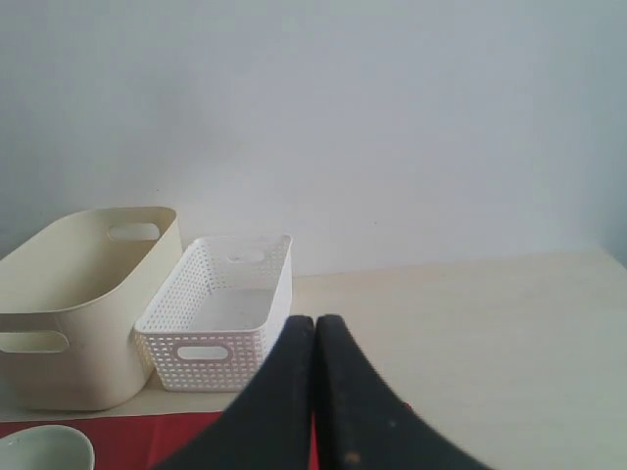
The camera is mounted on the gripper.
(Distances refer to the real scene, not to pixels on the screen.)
Based on this photo, what's the distance between pixel x=178, y=272 and pixel x=265, y=163? 18.4 cm
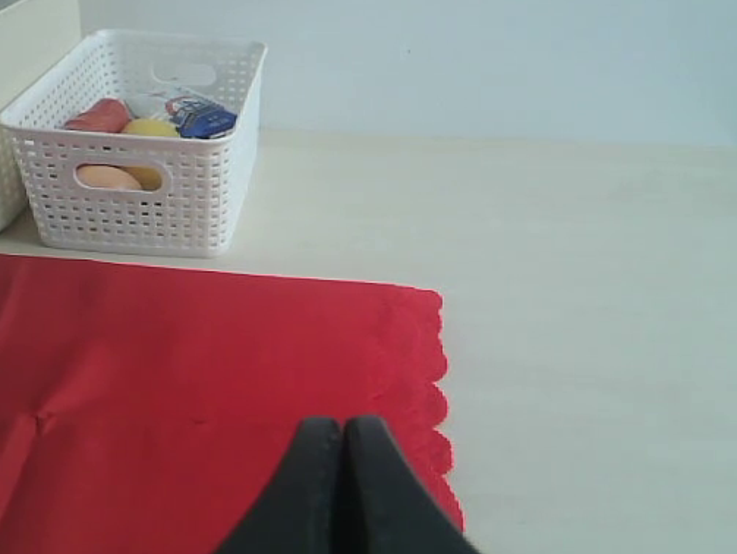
Based on this photo, what's the distance between pixel x=683, y=434 and pixel x=389, y=474? 33.5 cm
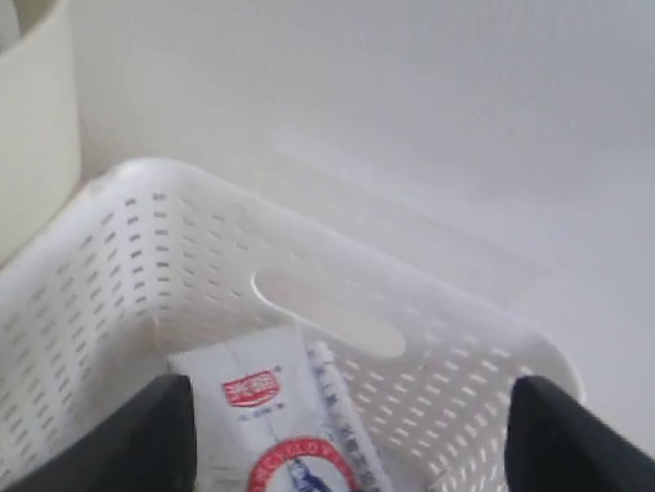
Based on this photo, what's the distance between pixel x=436, y=450 and pixel x=340, y=435? 5.9 cm
